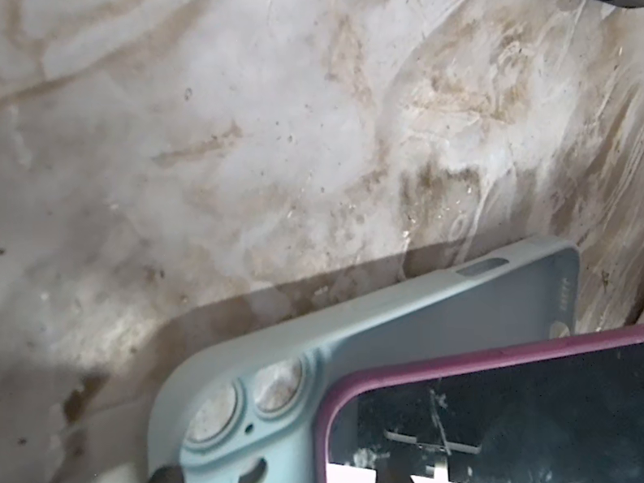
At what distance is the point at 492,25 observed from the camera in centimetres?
14.8

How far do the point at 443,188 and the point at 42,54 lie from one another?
105 mm

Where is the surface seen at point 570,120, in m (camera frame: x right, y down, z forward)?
(0.082, -0.038, 0.186)

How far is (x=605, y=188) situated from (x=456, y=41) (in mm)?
106

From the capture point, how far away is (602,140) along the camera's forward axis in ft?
0.67

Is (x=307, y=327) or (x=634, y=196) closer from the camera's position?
(x=307, y=327)

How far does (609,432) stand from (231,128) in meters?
0.12

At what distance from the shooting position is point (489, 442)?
0.13m

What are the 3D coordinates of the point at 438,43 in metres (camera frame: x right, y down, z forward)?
(0.029, -0.046, 0.136)

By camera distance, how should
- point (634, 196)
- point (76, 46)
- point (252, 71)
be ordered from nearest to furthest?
point (76, 46), point (252, 71), point (634, 196)

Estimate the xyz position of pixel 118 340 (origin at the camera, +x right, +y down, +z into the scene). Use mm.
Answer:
(-37, 17, 99)

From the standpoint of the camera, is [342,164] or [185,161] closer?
[185,161]

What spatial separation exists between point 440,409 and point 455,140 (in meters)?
0.06

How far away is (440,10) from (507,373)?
0.08m

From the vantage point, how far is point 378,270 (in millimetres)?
141

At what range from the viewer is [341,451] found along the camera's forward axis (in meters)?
0.12

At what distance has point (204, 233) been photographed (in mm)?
105

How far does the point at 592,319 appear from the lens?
231 mm

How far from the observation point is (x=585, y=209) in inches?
8.15

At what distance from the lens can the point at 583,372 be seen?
0.14m

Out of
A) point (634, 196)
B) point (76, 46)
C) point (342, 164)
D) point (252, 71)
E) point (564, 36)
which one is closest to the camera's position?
point (76, 46)

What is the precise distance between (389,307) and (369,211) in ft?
0.07

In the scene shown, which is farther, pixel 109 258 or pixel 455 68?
pixel 455 68
